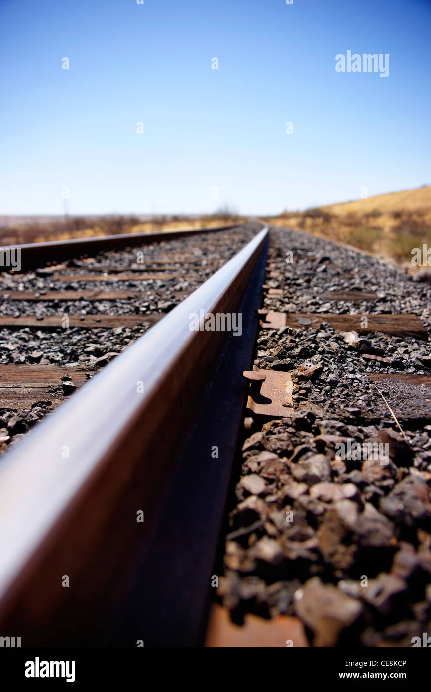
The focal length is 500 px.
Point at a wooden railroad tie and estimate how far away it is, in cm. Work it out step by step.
Pixel: (348, 322)
Endpoints: (262, 319), (425, 329)
Apparent size = √((425 − 262)² + (329 − 319)²) = 163 px
Physical size ≈ 46.4 cm
Distance from the camera = focal length × physical size ÷ apparent size = 500 × 46.4 ÷ 163 = 142.3 cm
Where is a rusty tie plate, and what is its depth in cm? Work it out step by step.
Pixel: (269, 393)
Endpoints: (253, 369), (285, 415)
Apparent size = √((285 − 253)² + (415 − 369)²) = 56 px
Physical size ≈ 10.1 cm
Distance from the camera = focal length × physical size ÷ apparent size = 500 × 10.1 ÷ 56 = 90.2 cm
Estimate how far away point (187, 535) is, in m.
0.562
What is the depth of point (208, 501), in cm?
60.3
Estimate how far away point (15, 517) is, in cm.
43.1
